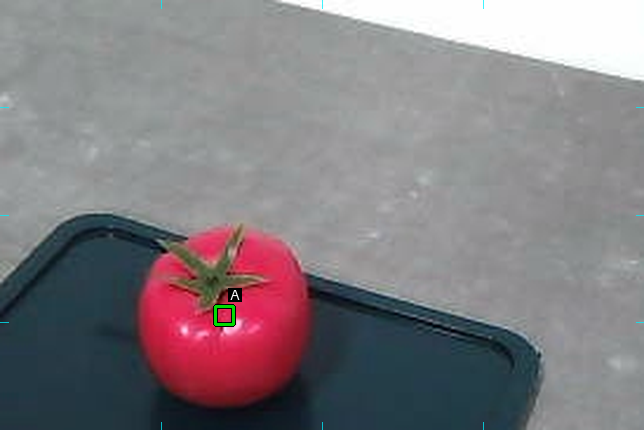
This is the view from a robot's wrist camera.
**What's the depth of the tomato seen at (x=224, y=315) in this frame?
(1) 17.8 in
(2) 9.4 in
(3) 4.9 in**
1

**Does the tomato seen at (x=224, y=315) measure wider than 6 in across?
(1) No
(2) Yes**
1

